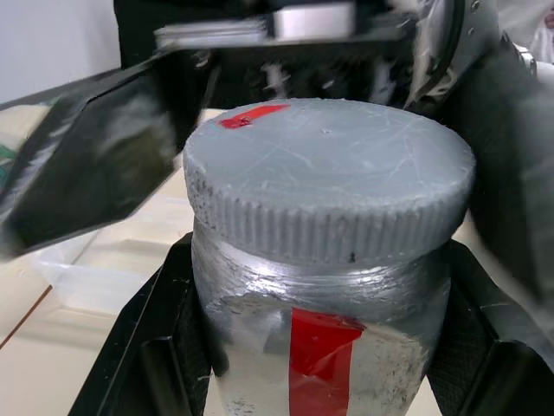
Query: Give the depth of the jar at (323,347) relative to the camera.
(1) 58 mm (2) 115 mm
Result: 1
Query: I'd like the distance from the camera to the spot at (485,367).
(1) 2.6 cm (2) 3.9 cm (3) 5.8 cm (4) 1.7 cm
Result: 3
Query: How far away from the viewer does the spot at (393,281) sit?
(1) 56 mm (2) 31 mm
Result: 1
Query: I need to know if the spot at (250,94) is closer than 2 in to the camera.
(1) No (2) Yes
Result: 1
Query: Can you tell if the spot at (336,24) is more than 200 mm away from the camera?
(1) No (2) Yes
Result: 1
